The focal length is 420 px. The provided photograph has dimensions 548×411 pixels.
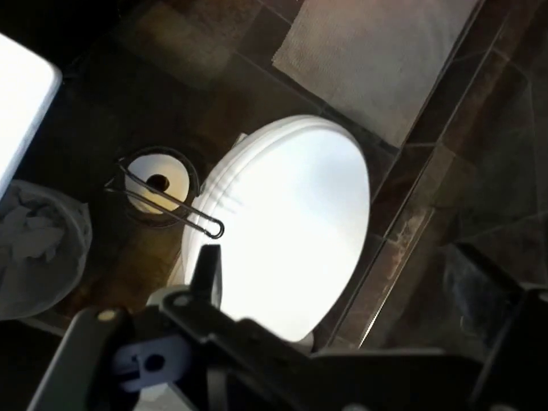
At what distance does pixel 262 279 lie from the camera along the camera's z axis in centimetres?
83.9

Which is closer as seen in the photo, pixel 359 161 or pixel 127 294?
pixel 359 161

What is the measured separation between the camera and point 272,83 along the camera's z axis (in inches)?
46.94

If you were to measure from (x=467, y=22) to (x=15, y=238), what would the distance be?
141.6cm

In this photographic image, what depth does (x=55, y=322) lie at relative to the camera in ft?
3.503

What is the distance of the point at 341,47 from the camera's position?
4.059ft

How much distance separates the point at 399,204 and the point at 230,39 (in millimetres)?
655

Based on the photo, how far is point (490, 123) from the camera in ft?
3.976

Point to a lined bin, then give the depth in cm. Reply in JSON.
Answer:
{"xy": [26, 257], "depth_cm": 94.9}

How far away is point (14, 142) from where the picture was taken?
262mm

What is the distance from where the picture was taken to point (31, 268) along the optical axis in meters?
0.948

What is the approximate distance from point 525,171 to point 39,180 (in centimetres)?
135.9

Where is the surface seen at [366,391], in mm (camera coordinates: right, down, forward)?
(17, 35, 78)

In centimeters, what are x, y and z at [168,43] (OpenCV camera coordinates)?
(-28.2, -43.2, 110.7)

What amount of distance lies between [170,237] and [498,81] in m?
1.019

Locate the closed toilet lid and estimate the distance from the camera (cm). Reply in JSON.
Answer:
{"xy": [300, 229], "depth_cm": 85.0}

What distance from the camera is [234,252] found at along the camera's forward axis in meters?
0.811

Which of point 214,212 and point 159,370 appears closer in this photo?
point 159,370

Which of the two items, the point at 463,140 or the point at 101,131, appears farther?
the point at 463,140
